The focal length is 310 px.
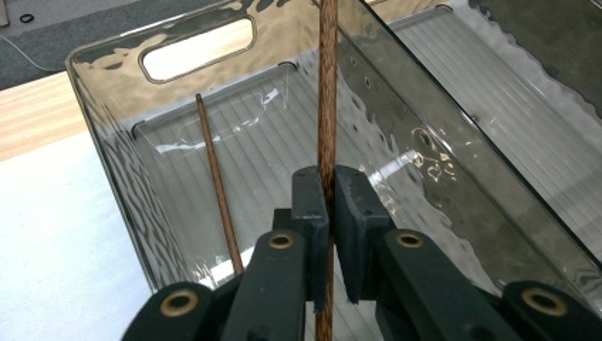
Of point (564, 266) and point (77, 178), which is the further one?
point (77, 178)

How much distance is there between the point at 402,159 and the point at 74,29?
1448 millimetres

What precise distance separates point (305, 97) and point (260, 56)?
0.169 feet

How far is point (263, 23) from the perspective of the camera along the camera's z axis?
0.232 metres

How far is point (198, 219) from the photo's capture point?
0.700 feet

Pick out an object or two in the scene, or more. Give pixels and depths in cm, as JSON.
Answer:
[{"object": "chopstick", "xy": [327, 128], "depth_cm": 8.8}]

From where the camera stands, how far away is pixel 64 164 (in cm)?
23.1

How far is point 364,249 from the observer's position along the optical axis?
0.235 ft

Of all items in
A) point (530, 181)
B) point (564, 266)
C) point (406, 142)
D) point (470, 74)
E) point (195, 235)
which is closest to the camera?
point (564, 266)

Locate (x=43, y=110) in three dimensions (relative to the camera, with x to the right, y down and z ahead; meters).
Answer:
(-0.226, -0.053, 0.268)

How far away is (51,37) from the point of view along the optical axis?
1.145 meters

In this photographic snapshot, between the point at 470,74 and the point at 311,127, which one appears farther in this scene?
the point at 470,74

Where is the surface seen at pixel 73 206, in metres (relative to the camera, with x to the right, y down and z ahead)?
(-0.162, 0.025, 0.217)

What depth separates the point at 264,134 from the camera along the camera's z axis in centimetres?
24.6

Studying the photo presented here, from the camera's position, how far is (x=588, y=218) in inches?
8.84

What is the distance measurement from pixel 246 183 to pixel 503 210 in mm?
159

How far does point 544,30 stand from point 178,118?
311 mm

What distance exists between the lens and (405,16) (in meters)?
0.310
